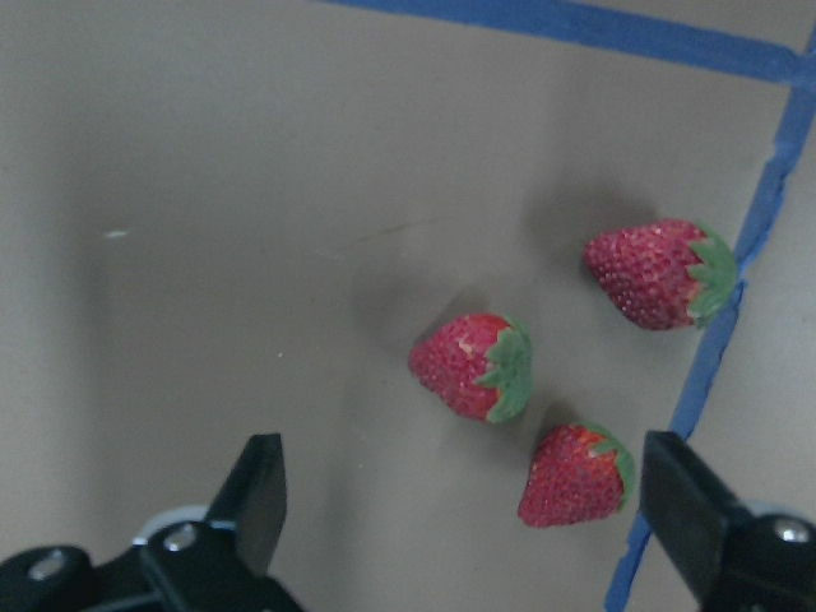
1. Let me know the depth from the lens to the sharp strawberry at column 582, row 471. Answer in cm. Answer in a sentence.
Measured from the camera, the sharp strawberry at column 582, row 471 is 18 cm away.
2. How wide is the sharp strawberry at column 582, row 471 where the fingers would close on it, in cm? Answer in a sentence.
The physical width of the sharp strawberry at column 582, row 471 comes out to 3 cm.
